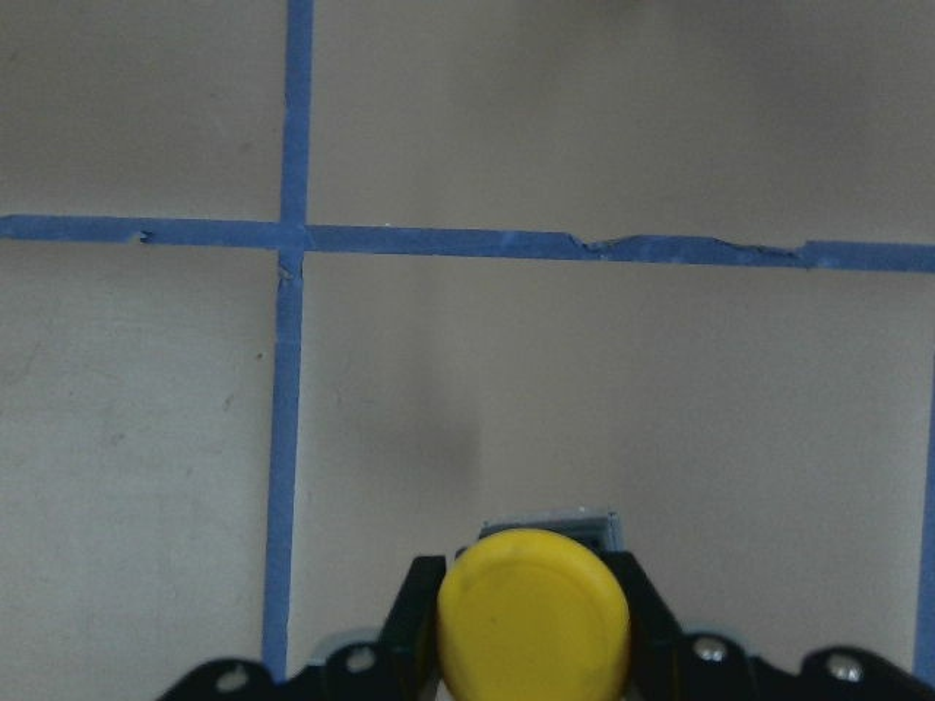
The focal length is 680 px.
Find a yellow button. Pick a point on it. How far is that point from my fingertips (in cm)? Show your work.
Where the fingertips would meet: pixel (520, 595), depth ≈ 16.0 cm
Yellow button: pixel (533, 614), depth ≈ 13.1 cm
Ahead = object depth - fingertip depth = 13.1 - 16.0 = -2.9 cm
Right of the fingertips ≈ 0.0 cm
Down from the fingertips ≈ -0.7 cm
Straight-line distance = √(ahead² + right² + down²) = √((-2.9)² + 0.0² + (-0.7)²) = 3.0 cm
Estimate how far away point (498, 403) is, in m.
0.25
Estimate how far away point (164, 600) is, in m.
0.27
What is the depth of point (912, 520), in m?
0.24
